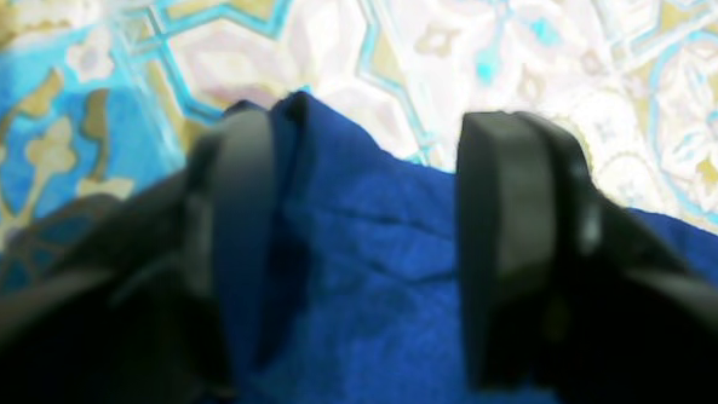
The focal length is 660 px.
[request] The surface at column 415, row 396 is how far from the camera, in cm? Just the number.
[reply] 20.0
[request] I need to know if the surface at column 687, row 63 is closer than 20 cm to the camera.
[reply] No.
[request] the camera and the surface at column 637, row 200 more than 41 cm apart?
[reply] No.
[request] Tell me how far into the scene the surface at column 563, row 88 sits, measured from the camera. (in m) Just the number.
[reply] 0.253
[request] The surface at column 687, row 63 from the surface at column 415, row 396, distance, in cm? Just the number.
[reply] 19.3
